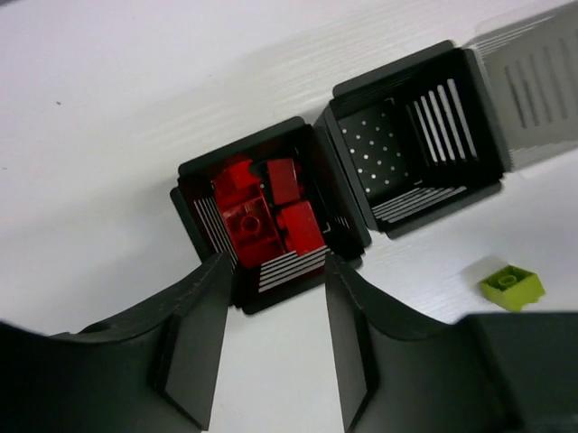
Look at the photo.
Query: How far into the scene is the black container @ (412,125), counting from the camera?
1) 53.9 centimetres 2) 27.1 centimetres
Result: 2)
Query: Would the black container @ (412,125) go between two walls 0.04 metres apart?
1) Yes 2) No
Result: 2)
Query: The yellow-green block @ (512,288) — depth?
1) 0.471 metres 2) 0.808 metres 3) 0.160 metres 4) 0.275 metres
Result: 4)
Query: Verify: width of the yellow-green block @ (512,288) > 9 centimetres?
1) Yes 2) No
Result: 2)
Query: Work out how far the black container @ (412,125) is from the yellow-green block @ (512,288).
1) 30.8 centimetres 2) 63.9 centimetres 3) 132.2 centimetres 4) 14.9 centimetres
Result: 4)
